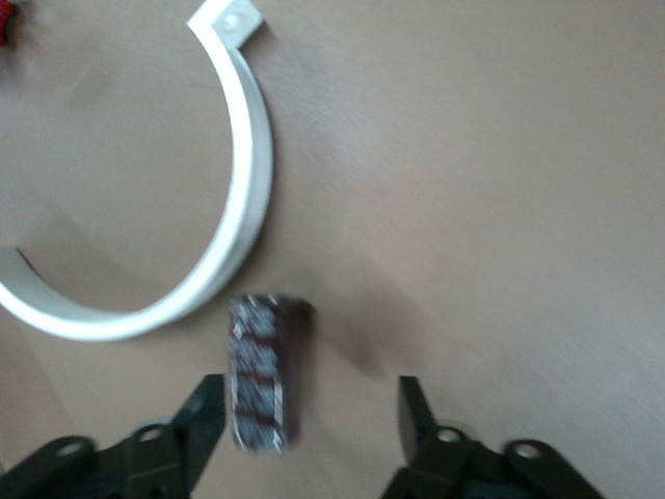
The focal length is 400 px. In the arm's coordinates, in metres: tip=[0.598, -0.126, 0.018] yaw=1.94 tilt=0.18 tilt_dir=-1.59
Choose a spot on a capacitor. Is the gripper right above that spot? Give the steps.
Capacitor: pixel (260, 385)
Spot straight below the gripper: (321, 387)
Offset right in the image ≈ -0.020 m
Offset up in the image ≈ 0.009 m
Image right, in the arm's axes = (cos(yaw), sin(yaw)) = (cos(1.94), sin(1.94)) = (-0.361, 0.933)
Image up, in the arm's axes = (-sin(yaw), cos(yaw)) = (-0.933, -0.361)
Move = offset right × image right + offset up × image up = -0.020 × (-0.361, 0.933) + 0.009 × (-0.933, -0.361) = (-0.001, -0.022) m
Target = tip + move = (0.598, -0.126) + (-0.001, -0.022) = (0.597, -0.148) m
Distance to move = √((-0.001)² + (-0.022)²) = 0.022 m
Lined up (within 0.02 m)? 0.022 ≥ 0.02, so no
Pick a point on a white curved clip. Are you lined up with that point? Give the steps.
White curved clip: pixel (224, 250)
Spot straight below the gripper: (321, 387)
Offset right in the image ≈ -0.036 m
Offset up in the image ≈ 0.064 m
Image right, in the arm's axes = (cos(yaw), sin(yaw)) = (cos(1.94), sin(1.94)) = (-0.361, 0.933)
Image up, in the arm's axes = (-sin(yaw), cos(yaw)) = (-0.933, -0.361)
Move = offset right × image right + offset up × image up = -0.036 × (-0.361, 0.933) + 0.064 × (-0.933, -0.361) = (-0.047, -0.057) m
Target = tip + move = (0.598, -0.126) + (-0.047, -0.057) = (0.551, -0.183) m
Distance to move = √((-0.047)² + (-0.057)²) = 0.074 m
Lined up (within 0.02 m)? 0.074 ≥ 0.02, so no
